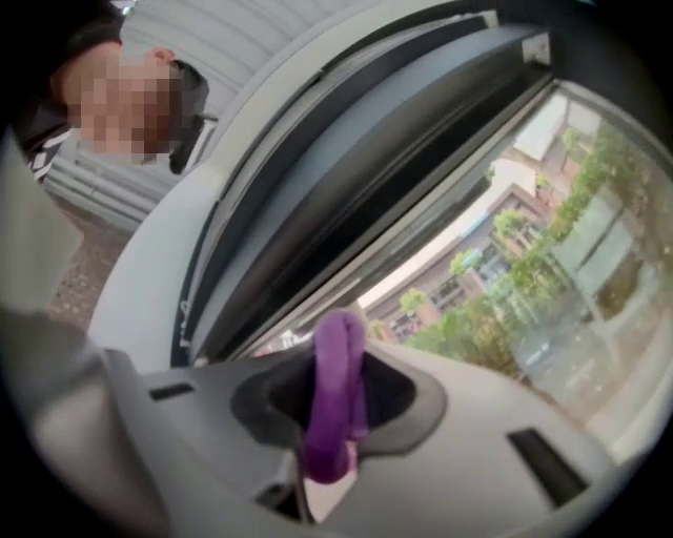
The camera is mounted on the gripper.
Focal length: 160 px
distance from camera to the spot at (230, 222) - 139 millimetres
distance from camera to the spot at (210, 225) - 553 millimetres
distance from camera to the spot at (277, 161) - 114 millimetres
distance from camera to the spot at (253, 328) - 179 millimetres
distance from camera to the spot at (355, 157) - 78 millimetres
